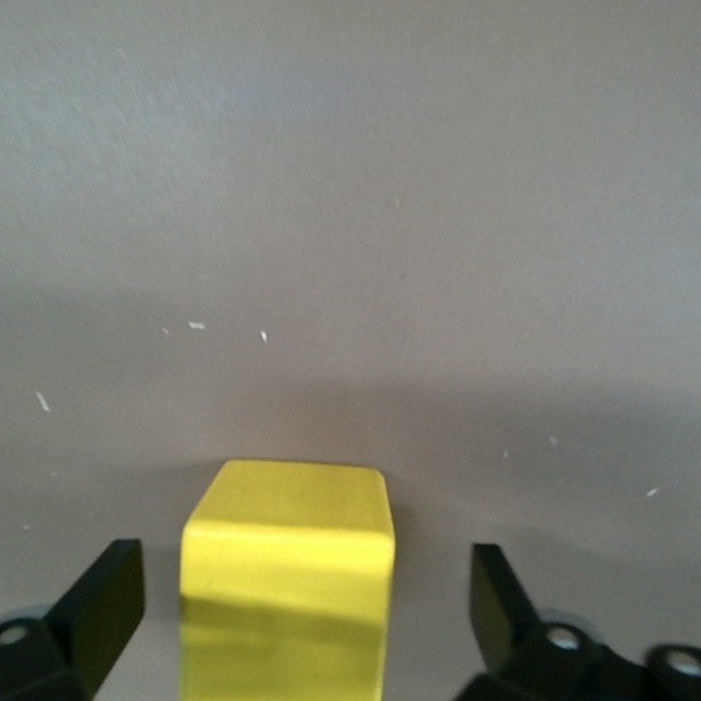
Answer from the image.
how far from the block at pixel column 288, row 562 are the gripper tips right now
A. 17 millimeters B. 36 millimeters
B
